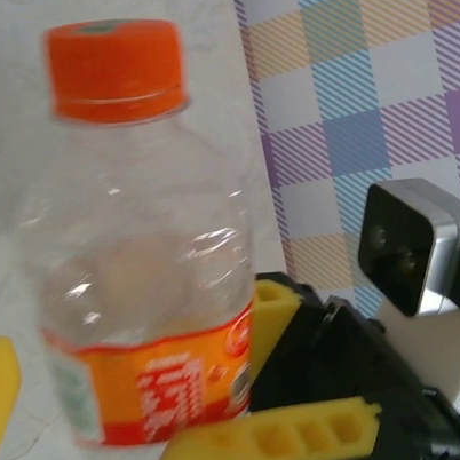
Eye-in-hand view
Input: If x were measured rightward from the left edge, which of the orange-capped bottle located at (x=134, y=228) and the image centre would have the higher x, the object or the centre?
Output: the centre
Input: If you crop this photo from the top edge downward, is the cap located at (x=116, y=72) the last of the two to be cut away, compared with the orange-capped bottle located at (x=134, y=228)?
Output: no
Input: Ignoring the half of the frame that the cap located at (x=116, y=72) is missing from, which half remains to look at, left or right?
Output: left
